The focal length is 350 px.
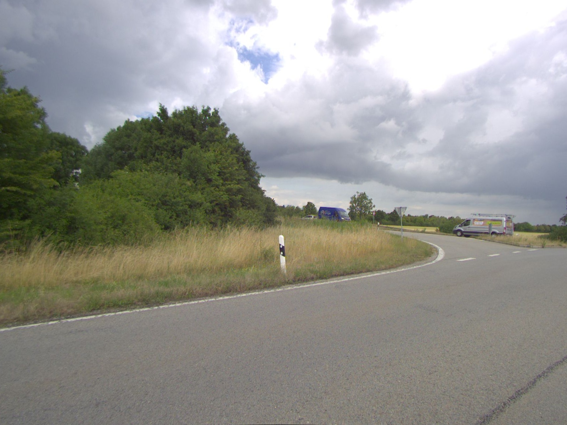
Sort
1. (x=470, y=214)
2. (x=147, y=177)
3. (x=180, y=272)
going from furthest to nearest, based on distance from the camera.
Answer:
(x=470, y=214) > (x=147, y=177) > (x=180, y=272)

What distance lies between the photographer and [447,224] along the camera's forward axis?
172 feet

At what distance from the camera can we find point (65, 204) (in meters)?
11.5

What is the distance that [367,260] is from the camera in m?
11.3

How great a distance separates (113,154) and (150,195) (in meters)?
14.0

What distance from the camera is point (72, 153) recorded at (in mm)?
36538

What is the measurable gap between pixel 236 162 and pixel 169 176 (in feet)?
22.0

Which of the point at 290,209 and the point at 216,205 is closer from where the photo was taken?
the point at 216,205

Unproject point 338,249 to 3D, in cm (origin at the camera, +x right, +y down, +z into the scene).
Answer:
(233, 149, 1470)

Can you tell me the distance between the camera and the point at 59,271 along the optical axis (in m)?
8.54

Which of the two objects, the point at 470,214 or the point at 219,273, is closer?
the point at 219,273

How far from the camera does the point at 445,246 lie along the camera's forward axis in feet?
59.5

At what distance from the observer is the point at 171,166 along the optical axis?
77.0ft

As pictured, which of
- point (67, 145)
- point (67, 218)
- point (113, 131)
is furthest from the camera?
point (67, 145)

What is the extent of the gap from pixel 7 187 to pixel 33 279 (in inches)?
193

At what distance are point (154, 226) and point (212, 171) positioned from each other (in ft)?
27.7

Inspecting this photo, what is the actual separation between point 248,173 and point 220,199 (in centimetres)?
1074

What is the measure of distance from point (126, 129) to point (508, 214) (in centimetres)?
3897

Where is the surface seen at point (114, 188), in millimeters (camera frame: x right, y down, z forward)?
(-8469, -1155, 17424)

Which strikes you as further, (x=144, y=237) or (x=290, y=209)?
(x=290, y=209)

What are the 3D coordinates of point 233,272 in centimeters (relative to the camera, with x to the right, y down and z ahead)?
(-112, 130, 780)

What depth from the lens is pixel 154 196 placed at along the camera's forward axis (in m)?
18.3

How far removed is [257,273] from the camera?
8.00 meters
